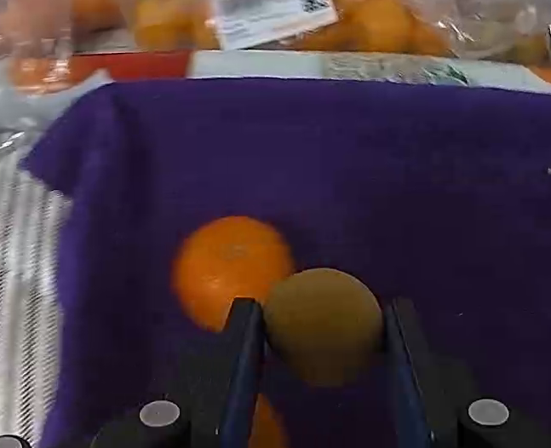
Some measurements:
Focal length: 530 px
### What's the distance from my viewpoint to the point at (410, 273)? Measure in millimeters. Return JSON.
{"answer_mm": 196}

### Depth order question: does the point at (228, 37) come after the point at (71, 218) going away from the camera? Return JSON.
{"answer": true}

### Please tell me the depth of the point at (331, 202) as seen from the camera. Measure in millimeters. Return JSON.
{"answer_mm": 209}

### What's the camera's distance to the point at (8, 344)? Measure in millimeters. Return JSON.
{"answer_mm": 176}

